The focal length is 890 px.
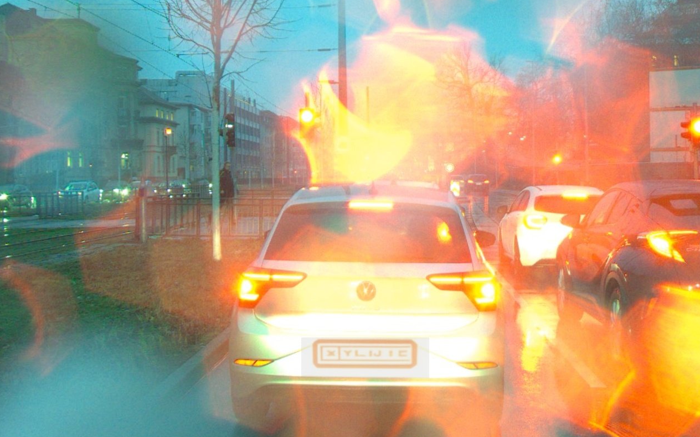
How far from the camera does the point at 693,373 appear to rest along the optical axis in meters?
6.52

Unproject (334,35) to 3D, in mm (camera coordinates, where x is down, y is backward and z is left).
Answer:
(-6120, -31352, 562)

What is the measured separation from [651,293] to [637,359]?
1.83 ft

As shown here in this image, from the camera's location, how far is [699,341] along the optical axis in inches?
254

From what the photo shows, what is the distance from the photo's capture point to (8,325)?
9.17m

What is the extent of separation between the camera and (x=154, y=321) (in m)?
8.77

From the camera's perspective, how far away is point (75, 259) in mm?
16379

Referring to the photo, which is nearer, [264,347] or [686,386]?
[264,347]

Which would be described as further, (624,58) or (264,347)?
(624,58)

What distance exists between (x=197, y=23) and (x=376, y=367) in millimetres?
10207

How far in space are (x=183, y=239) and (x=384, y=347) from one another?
54.9 feet

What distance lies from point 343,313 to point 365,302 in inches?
5.7

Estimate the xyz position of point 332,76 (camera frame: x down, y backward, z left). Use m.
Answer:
(-4.80, -31.56, 0.61)

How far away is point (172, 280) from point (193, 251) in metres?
4.84

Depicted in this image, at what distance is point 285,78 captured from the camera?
3144cm

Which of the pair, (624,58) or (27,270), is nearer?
(27,270)

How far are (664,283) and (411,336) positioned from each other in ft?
8.05

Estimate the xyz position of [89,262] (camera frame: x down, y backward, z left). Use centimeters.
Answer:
(69, -1562, 438)

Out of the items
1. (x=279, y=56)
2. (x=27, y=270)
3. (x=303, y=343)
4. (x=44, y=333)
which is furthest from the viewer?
(x=279, y=56)

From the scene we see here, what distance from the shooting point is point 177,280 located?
12.6m

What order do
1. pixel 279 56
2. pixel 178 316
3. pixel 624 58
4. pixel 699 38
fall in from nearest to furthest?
pixel 699 38 < pixel 178 316 < pixel 279 56 < pixel 624 58

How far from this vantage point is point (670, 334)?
21.6ft

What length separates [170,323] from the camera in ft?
29.1
